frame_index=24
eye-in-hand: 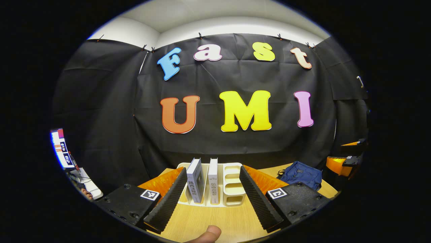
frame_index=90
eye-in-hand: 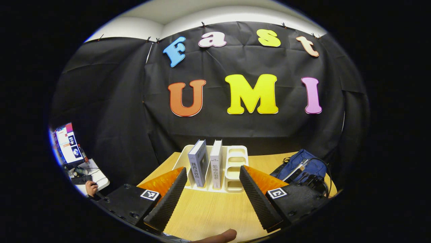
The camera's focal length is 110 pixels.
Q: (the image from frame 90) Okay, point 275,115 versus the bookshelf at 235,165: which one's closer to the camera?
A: bookshelf at 235,165
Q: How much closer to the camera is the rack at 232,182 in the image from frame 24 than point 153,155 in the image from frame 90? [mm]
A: 440
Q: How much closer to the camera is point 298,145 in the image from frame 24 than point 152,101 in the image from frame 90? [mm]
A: 119
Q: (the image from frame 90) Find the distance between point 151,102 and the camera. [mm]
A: 728
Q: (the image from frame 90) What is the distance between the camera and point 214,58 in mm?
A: 594
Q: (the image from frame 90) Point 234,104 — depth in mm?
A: 635
